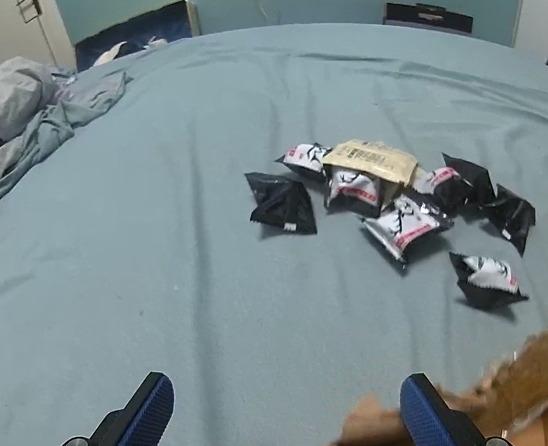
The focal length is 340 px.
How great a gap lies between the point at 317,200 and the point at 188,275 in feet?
0.440

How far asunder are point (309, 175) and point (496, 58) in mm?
645

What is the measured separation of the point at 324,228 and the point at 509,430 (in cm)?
21.2

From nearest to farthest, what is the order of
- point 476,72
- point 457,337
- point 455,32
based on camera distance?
point 457,337 → point 476,72 → point 455,32

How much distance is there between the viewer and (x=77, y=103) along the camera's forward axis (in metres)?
0.570

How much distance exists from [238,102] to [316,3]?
1331mm

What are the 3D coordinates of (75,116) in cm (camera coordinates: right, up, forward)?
(-35.5, 20.7, 51.5)

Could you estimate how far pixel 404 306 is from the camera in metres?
0.230

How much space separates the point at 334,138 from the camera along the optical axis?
0.375m

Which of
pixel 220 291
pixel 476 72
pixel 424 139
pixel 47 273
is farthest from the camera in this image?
pixel 476 72

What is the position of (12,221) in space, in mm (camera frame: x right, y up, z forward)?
(-365, 23, 369)

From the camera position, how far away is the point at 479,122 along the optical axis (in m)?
0.391

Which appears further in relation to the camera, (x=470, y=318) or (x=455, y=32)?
(x=455, y=32)

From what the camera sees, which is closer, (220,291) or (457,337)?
(457,337)

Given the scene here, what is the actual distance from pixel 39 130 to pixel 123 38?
131.0 cm

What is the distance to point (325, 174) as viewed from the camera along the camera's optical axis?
29.9cm

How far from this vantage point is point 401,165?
0.285m

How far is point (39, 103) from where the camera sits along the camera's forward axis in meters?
0.511

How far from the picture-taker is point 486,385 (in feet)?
0.342

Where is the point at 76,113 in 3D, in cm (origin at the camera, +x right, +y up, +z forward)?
(-35.4, 21.4, 51.6)

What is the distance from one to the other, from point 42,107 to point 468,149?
2.358ft

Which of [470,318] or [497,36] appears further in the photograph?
[497,36]

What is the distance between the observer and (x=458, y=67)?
1.716ft
